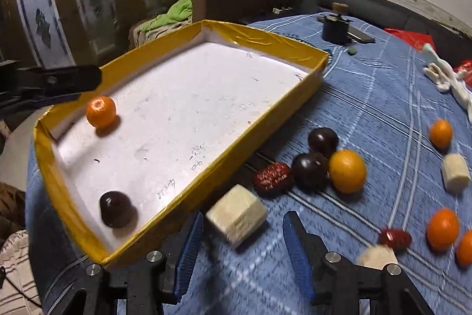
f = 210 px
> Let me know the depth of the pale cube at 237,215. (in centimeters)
12.3 centimeters
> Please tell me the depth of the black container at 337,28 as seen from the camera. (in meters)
0.345 meters
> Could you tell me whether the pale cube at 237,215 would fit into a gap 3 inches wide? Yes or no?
yes
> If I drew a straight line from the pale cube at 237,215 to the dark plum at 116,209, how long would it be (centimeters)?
8.6 centimeters
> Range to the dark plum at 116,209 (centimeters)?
13.0 centimeters
